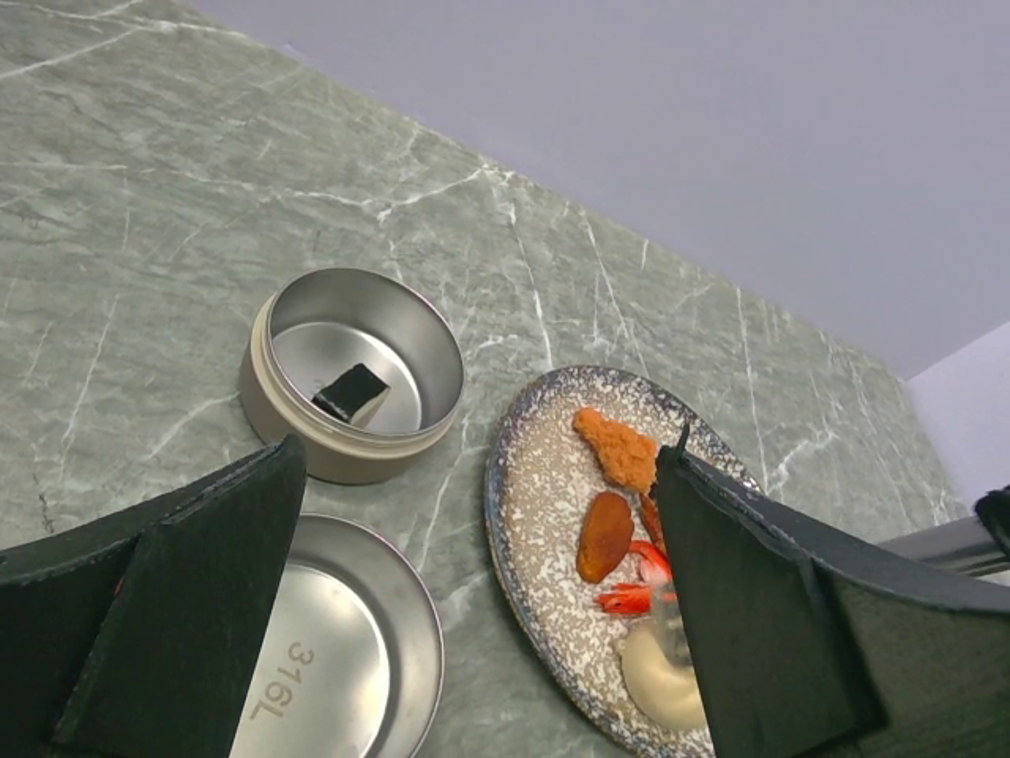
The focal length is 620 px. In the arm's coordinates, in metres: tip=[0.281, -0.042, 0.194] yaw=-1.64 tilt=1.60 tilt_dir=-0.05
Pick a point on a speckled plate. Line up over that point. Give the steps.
Speckled plate: pixel (542, 485)
Where the gripper would land: (276, 655)
Offset right in the image ≈ 0.136 m
Offset up in the image ≈ 0.129 m
Image right, in the arm's axes = (cos(yaw), sin(yaw)) = (cos(-1.64), sin(-1.64)) = (-0.069, -0.998)
Image up, in the arm's axes = (-sin(yaw), cos(yaw)) = (0.998, -0.069)
Move = offset right · image right + offset up · image up = 0.136 · (-0.069, -0.998) + 0.129 · (0.998, -0.069) = (0.119, -0.145) m
New position = tip + move = (0.281, -0.042) + (0.119, -0.145) = (0.400, -0.187) m
Length of the move = √(0.119² + (-0.145)²) = 0.188 m
Lined up before moving (within 0.02 m)? 0.188 ≥ 0.02, so no
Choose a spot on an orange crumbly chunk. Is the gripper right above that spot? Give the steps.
Orange crumbly chunk: pixel (625, 454)
Where the gripper would land: (276, 655)
Offset right in the image ≈ 0.186 m
Offset up in the image ≈ 0.155 m
Image right, in the arm's axes = (cos(yaw), sin(yaw)) = (cos(-1.64), sin(-1.64)) = (-0.069, -0.998)
Image up, in the arm's axes = (-sin(yaw), cos(yaw)) = (0.998, -0.069)
Move = offset right · image right + offset up · image up = 0.186 · (-0.069, -0.998) + 0.155 · (0.998, -0.069) = (0.142, -0.196) m
New position = tip + move = (0.281, -0.042) + (0.142, -0.196) = (0.423, -0.238) m
Length of the move = √(0.142² + (-0.196)²) = 0.242 m
Lined up (within 0.02 m)? 0.242 ≥ 0.02, so no
